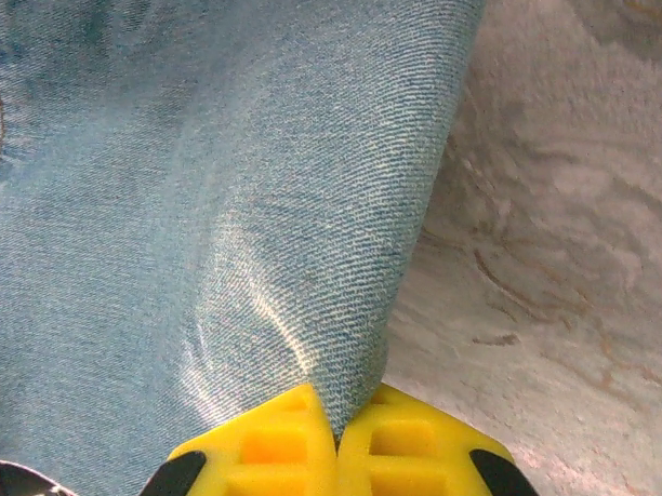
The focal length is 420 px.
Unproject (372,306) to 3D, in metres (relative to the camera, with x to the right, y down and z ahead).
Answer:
(0.008, 0.011, 0.079)

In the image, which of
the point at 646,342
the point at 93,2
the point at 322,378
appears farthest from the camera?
the point at 93,2

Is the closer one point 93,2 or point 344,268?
point 344,268

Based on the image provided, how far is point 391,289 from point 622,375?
181 mm

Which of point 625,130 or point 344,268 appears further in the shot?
point 625,130

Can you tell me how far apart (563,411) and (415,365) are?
0.255 feet

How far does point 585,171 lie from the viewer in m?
0.20

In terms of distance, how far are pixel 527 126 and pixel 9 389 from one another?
297mm

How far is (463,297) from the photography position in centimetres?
23.5

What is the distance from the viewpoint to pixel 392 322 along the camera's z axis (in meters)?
0.25

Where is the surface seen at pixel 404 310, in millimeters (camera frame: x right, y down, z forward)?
(43, 37, 251)

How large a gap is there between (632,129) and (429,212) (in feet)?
0.34

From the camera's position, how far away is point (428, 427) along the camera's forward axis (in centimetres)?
7.0

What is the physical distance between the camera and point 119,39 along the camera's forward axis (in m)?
0.22

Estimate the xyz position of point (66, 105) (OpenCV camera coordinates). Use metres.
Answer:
(-0.146, -0.079, 0.230)

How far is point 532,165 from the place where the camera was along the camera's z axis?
8.51 inches

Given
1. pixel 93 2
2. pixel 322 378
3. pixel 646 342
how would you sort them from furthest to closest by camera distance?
1. pixel 93 2
2. pixel 646 342
3. pixel 322 378

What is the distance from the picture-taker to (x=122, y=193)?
0.670 feet

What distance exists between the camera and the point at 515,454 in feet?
0.73

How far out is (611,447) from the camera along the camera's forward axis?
20.1 cm

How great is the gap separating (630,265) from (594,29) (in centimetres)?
11.5

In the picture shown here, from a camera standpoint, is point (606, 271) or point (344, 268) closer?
point (344, 268)

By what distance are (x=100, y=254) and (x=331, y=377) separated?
16.7cm
